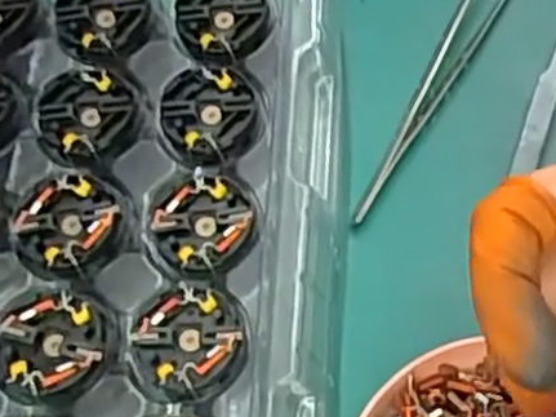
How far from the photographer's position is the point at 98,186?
30.3 centimetres

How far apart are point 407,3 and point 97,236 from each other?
0.532ft

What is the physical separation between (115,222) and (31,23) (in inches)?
3.20

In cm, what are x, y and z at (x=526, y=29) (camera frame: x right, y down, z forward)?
(10.0, -7.2, 35.6)

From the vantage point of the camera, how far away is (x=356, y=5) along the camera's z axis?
37.3cm

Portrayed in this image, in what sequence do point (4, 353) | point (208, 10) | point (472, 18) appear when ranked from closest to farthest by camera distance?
point (4, 353), point (208, 10), point (472, 18)

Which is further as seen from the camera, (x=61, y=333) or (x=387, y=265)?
(x=387, y=265)

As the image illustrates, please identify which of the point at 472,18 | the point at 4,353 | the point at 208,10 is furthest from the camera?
the point at 472,18

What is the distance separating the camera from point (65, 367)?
27.9 centimetres

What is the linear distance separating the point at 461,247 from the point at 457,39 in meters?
0.082

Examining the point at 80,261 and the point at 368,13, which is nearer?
the point at 80,261

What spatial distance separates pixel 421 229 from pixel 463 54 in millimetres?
72

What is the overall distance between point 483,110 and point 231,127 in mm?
101

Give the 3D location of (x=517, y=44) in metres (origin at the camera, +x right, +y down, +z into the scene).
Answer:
(0.095, -0.066, 0.354)

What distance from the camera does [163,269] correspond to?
0.291 m

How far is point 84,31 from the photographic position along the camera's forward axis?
1.075ft

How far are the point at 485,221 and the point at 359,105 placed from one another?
157 mm

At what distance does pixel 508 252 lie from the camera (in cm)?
20.6

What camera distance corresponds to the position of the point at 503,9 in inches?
14.12

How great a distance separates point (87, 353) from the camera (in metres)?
0.281

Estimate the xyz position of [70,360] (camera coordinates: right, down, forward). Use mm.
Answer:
(-59, 44, 279)

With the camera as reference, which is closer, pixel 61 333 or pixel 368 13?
pixel 61 333

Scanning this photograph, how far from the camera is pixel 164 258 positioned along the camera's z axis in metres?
0.293
